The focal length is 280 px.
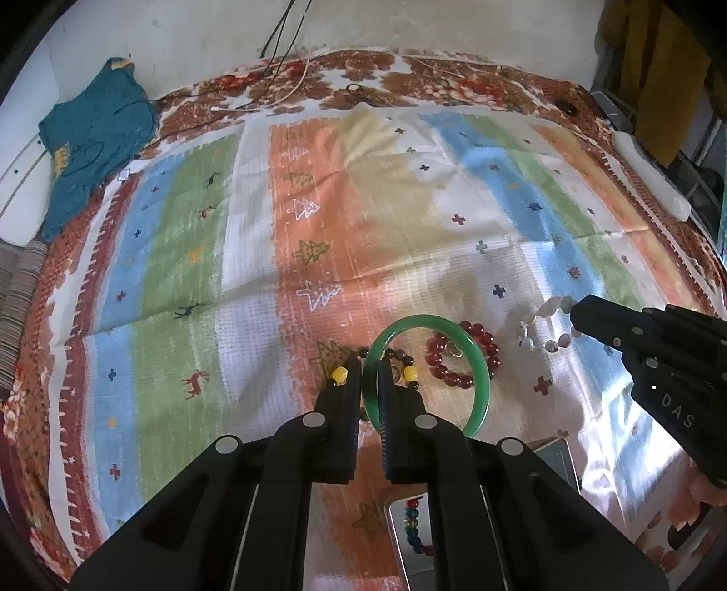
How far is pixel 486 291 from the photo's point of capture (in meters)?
0.287

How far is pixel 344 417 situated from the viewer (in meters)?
0.080

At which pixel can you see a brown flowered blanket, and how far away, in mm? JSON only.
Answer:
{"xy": [409, 75], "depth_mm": 580}

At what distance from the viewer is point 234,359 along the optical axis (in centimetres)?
23.3

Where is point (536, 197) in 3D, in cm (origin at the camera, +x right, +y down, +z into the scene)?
(27.1, -16.5, 36.9)

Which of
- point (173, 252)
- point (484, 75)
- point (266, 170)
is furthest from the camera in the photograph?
point (484, 75)

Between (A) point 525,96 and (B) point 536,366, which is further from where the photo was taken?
(A) point 525,96

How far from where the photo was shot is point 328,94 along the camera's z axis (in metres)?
0.527

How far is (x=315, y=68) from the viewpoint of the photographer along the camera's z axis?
572 mm

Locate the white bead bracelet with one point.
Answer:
(545, 312)

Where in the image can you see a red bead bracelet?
[459, 378]

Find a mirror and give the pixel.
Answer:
[409,537]

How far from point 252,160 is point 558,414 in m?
0.535

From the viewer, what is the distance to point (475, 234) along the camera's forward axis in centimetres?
31.8

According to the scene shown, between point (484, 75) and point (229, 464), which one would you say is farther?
point (484, 75)

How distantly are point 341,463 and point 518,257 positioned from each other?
0.315 m

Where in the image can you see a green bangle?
(477, 359)

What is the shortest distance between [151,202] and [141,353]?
0.280 m

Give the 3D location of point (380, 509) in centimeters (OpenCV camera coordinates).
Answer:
(1.0, 17.1, 18.1)

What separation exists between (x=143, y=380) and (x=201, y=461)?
0.257 metres

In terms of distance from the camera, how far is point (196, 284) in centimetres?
27.3

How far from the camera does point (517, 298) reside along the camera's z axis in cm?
28.4
